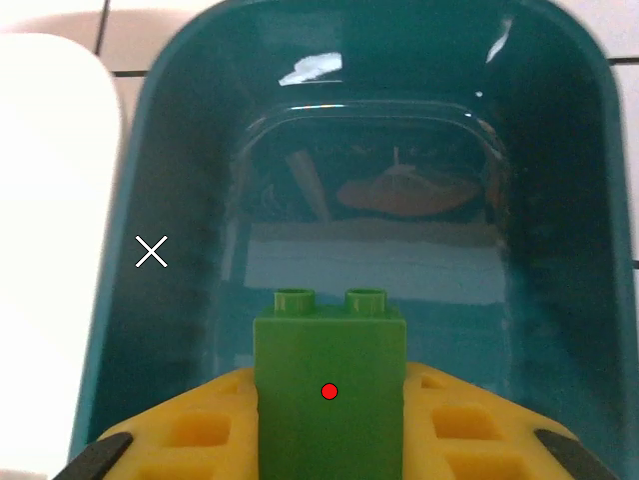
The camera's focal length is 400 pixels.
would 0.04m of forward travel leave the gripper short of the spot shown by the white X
yes

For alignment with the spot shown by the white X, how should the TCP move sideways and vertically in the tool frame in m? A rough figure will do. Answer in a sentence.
The lateral and vertical move bringing the gripper in line with the spot shown by the white X is 0.07m left and 0.00m up.

